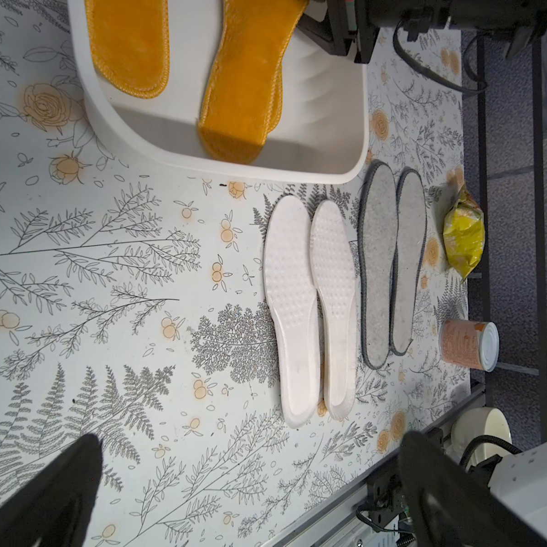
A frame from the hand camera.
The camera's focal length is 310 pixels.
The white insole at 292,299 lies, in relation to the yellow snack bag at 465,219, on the left side of it in the image.
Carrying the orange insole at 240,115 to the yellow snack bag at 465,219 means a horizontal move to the right in the frame.
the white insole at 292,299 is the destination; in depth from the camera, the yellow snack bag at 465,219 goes closer
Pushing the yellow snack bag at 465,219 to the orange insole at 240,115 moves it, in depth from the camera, closer
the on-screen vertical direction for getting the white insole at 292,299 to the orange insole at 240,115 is up
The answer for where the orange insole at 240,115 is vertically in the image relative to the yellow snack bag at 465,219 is up.
